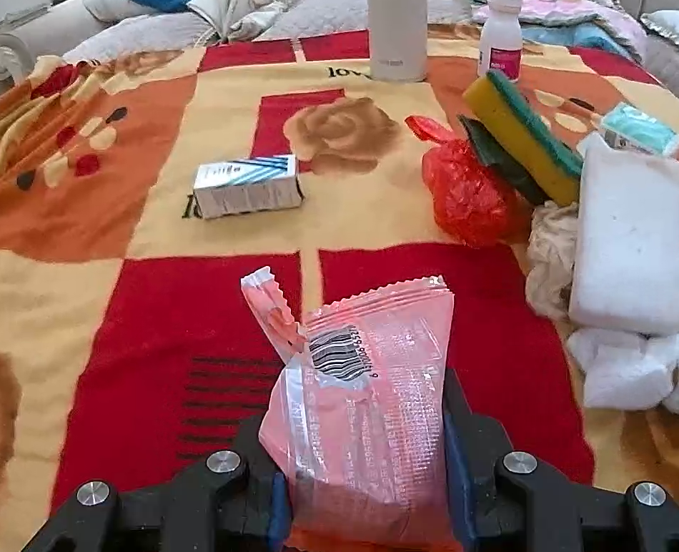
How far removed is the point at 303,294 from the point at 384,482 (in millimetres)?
166

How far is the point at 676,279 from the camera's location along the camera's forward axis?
0.153 meters

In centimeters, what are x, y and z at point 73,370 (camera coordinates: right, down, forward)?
(-15.4, 5.4, 21.6)

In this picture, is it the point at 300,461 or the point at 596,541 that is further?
the point at 300,461

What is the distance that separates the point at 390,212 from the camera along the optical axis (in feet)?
0.953

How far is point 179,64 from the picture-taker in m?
0.547

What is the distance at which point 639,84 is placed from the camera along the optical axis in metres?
0.459

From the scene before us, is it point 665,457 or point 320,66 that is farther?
point 320,66

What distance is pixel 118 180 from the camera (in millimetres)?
343

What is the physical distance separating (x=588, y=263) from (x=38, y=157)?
1.658 feet

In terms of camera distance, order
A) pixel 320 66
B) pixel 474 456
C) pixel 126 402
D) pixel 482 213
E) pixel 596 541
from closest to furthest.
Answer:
pixel 596 541 < pixel 474 456 < pixel 126 402 < pixel 482 213 < pixel 320 66

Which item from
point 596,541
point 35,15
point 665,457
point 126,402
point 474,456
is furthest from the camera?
point 35,15

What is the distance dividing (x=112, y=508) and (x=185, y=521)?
0.050 feet

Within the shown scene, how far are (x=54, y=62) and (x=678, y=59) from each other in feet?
5.377

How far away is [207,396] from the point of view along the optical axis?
20.5 centimetres

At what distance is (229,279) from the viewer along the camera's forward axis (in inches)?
10.17

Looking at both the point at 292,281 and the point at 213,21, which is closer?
the point at 292,281

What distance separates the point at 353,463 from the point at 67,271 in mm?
275

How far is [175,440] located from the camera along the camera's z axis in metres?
0.188

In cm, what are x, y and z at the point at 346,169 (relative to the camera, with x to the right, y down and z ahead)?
(0.5, -8.1, 32.9)

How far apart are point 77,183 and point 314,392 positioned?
35.2 cm

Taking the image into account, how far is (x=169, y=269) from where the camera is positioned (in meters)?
0.268

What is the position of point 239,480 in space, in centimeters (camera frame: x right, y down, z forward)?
(-2.0, 3.9, 7.6)
